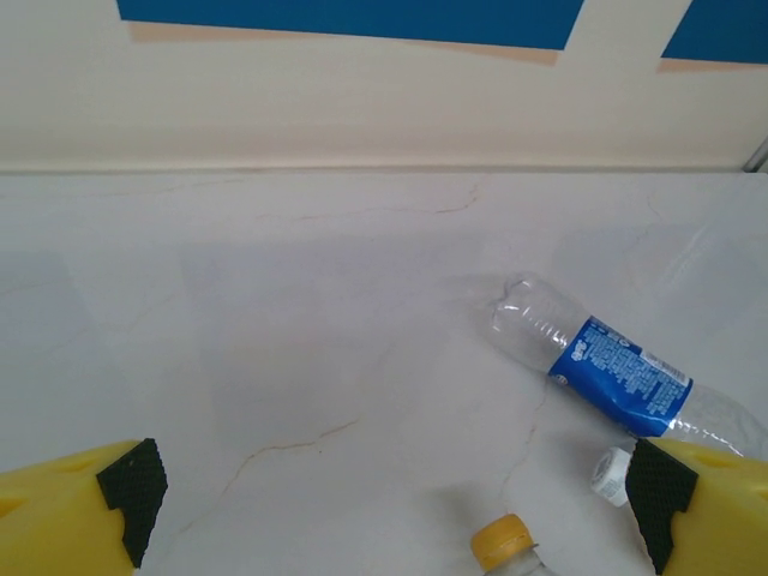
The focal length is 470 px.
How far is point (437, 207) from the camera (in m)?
0.479
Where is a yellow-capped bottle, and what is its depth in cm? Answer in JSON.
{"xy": [502, 540], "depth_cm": 22.9}
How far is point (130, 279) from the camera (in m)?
0.361
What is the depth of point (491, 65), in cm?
48.1
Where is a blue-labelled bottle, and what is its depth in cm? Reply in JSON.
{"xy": [618, 378], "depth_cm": 30.4}
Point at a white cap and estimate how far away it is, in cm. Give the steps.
Position in the image: (610, 474)
Opposite edges: (609, 502), (613, 447)
Apparent size = sqrt((613 - 609)^2 + (502 - 447)^2) = 55 px
True size ≈ 3.1 cm
Distance = focal length * true size / apparent size = 470 * 3.1 / 55 = 26.5 cm
